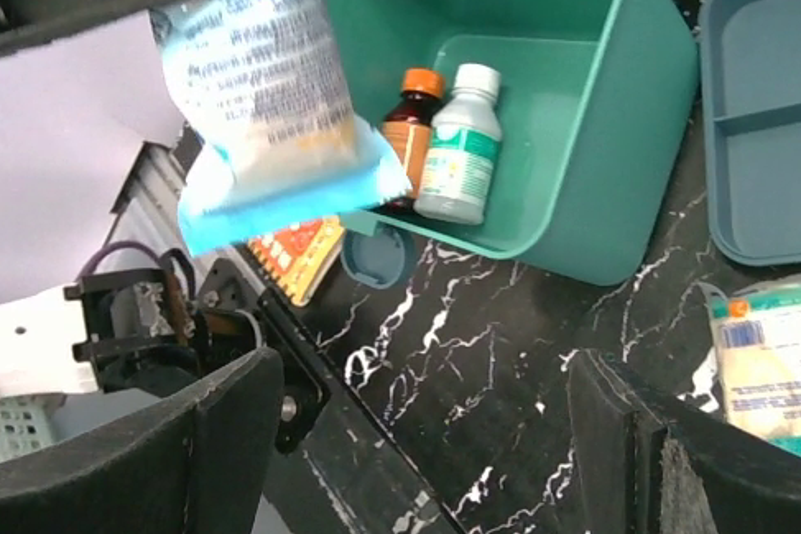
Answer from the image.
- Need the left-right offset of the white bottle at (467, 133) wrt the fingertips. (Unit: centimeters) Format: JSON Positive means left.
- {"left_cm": -1.7}
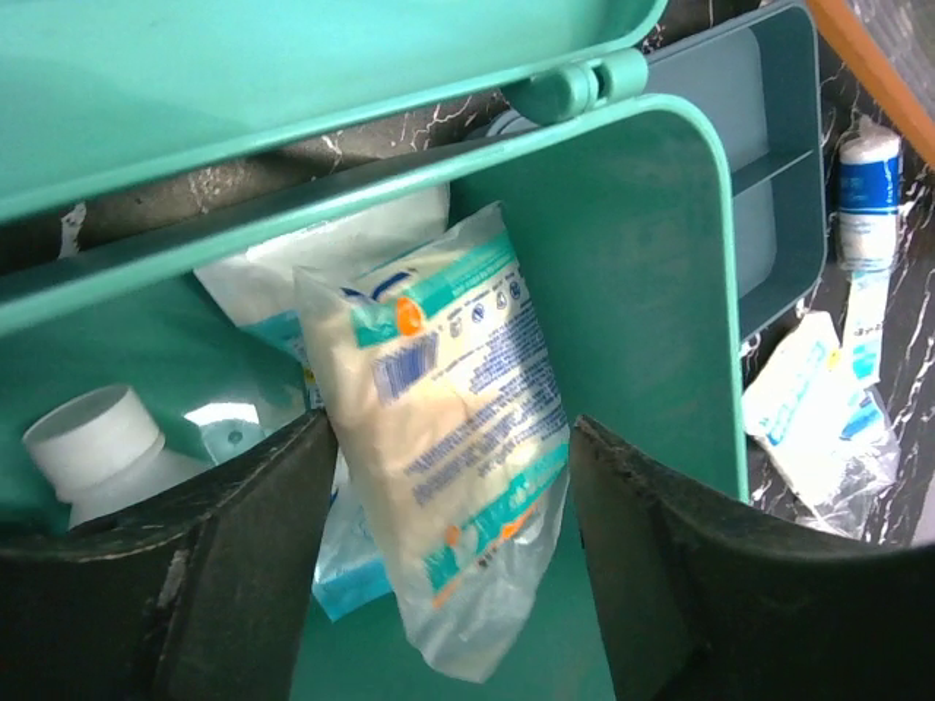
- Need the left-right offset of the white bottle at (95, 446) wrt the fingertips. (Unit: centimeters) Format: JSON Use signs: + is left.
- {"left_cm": 9.2}
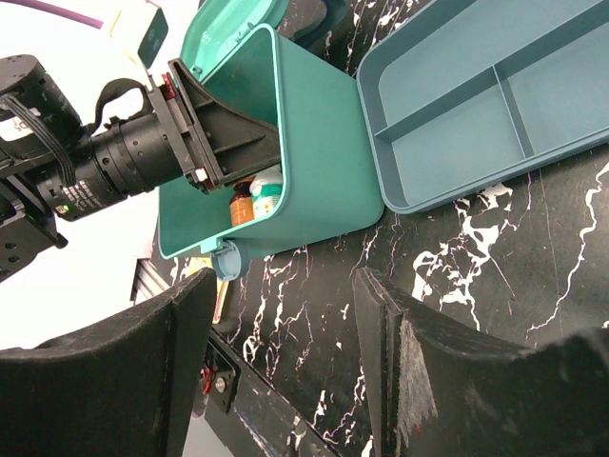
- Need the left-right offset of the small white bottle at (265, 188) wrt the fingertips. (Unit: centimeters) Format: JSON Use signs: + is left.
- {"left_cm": 3.1}
